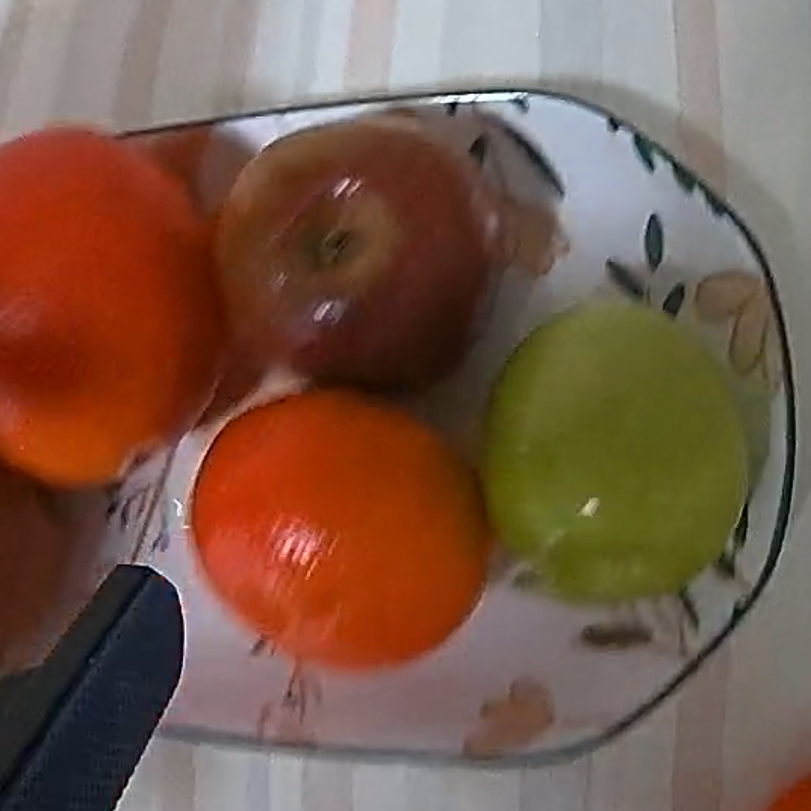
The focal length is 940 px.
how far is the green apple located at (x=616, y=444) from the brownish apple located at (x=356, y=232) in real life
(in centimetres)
Just about 6.5 centimetres.
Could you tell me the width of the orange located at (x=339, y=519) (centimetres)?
The orange located at (x=339, y=519): about 6.1 centimetres.
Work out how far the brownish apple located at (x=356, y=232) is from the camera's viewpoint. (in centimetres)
Looks like 18.3 centimetres.
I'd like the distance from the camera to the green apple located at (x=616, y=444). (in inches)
6.6 inches, roughly.
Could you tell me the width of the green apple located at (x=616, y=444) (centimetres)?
About 5.0 centimetres, judging by the image.
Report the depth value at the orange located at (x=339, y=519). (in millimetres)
Close to 170 millimetres.
